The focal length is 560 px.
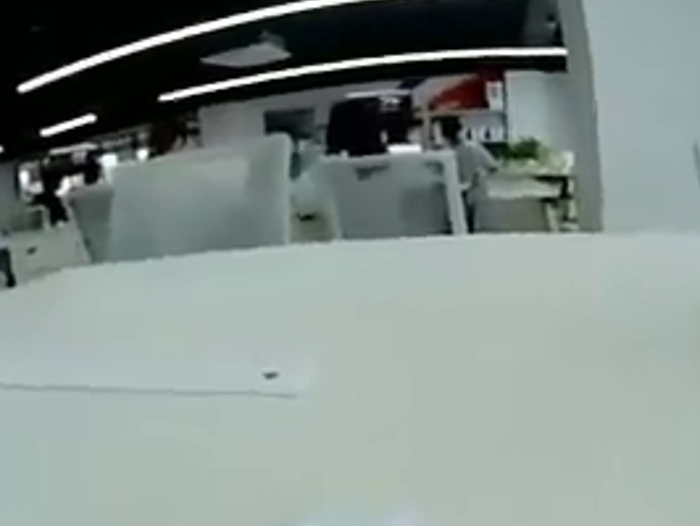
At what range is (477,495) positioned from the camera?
0.602ft

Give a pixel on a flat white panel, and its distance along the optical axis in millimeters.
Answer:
[130,369], 358 millimeters

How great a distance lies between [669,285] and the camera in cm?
45.5

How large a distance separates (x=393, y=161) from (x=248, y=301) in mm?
1307

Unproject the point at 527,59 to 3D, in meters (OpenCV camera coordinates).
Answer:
(1.631, -1.942, 4.789)

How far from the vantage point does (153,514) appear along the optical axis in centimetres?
18.7

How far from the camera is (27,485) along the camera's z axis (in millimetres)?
209

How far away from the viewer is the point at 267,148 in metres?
1.103

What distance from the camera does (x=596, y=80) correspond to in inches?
90.41

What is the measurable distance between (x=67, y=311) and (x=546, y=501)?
58.4 centimetres

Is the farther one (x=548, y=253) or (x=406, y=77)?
(x=406, y=77)

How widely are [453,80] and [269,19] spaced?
1.796 m

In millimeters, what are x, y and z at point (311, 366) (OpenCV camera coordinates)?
(-23, 63, 334)

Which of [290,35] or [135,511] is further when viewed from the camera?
[290,35]

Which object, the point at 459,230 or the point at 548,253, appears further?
the point at 459,230

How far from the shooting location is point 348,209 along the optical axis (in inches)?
72.89

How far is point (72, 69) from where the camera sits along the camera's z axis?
472.9 cm

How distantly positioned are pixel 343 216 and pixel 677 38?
1.818 metres
